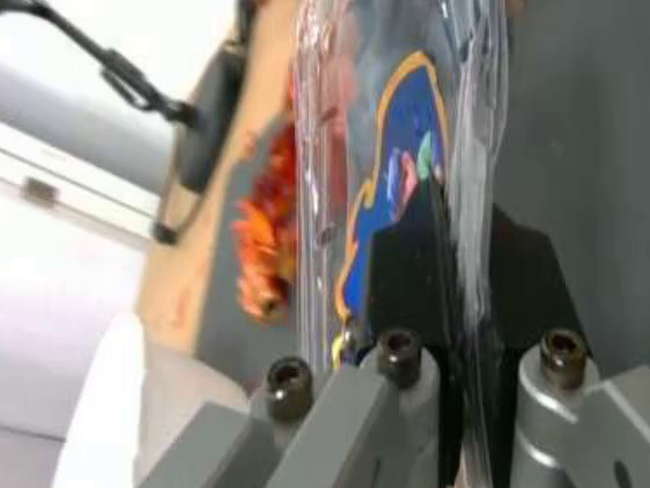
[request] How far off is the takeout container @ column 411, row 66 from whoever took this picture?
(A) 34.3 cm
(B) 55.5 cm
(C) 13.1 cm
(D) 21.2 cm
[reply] (C)
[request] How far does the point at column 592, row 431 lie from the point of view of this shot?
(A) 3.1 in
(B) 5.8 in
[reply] (A)
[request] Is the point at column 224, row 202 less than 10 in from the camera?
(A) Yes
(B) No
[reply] (B)
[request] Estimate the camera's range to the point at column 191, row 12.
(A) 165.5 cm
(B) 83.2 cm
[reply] (B)
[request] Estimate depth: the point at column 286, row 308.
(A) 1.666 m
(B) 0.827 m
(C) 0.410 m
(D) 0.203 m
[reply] (C)
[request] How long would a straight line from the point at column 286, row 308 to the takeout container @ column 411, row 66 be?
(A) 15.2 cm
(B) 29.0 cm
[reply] (B)
